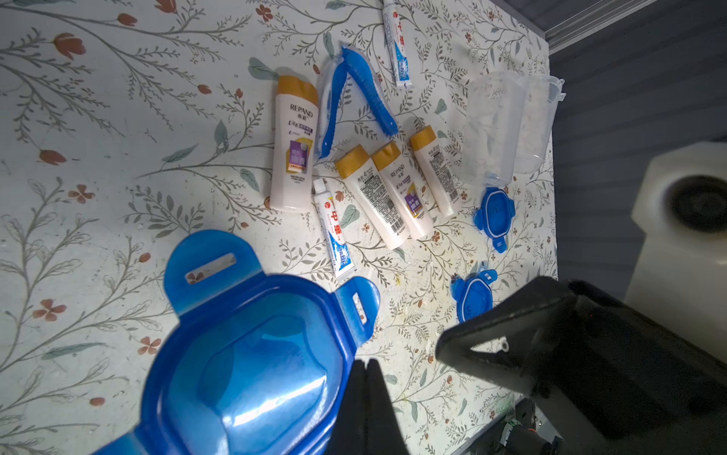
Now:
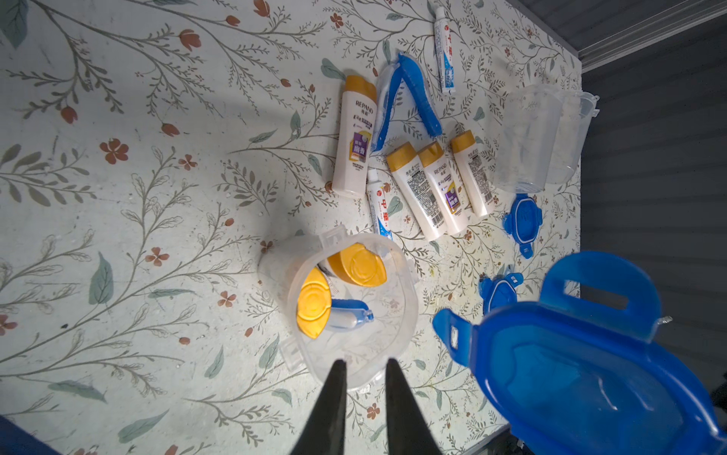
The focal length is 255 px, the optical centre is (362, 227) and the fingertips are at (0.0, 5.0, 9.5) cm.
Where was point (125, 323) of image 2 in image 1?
[12, 394]
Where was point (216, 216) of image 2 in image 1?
[126, 252]
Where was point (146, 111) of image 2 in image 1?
[16, 138]
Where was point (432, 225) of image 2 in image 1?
[391, 233]
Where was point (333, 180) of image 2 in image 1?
[271, 196]
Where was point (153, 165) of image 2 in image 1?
[33, 202]
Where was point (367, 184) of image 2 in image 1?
[314, 195]
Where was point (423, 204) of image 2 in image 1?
[380, 211]
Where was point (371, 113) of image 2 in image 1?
[311, 117]
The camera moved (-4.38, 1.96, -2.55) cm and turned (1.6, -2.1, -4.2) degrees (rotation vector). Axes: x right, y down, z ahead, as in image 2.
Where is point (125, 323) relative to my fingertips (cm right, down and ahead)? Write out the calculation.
In image 1: (12, 394)
Lens distortion: small
Without the rotation = (12, 394) rotated by (-1.6, 2.1, 4.2) degrees = (21, 371)
Shift in x = 21 - 125 = -104 px
Pixels from centre = 21 - 362 = -341 px
Depth = (focal length × move right - pixels from centre × move ahead) / shift = (255 × (-4.38) - (-341) × (-2.55)) / (-104) = (-1116.9 - 869.55) / (-104) = -1986.45 / (-104) = 19.1 cm
Right of the camera ≈ -17.8 cm
Down from the camera ≈ 6.7 cm
Offset = (right, down, depth) - fingertips = (-17.8, 6.7, 19.1) - (0.0, 5.0, 9.5) = (-17.8, 1.7, 9.6) cm
Is that point where the fingertips would close? no
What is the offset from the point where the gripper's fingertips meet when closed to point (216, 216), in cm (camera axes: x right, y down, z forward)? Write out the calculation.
In image 1: (126, 252)
Lens distortion: small
Without the rotation = (126, 252) rotated by (-1.6, 2.1, 4.2) degrees = (141, 242)
Shift in x = 141 - 216 = -75 px
Pixels from centre = 141 - 362 = -221 px
Depth = (focal length × move right - pixels from centre × move ahead) / shift = (255 × (-4.38) - (-221) × (-2.55)) / (-75) = (-1116.9 - 563.55) / (-75) = -1680.45 / (-75) = 22.4 cm
Right of the camera = (x - centre x) × depth / focal length = (216 - 362) × 22.4 / 255 = -12.8 cm
Down from the camera = (y - centre y) × depth / focal length = (216 - 227) × 22.4 / 255 = -1.0 cm
Offset = (right, down, depth) - fingertips = (-12.8, -1.0, 22.4) - (0.0, 5.0, 9.5) = (-12.8, -6.0, 12.9) cm
Is that point where the fingertips would close? no
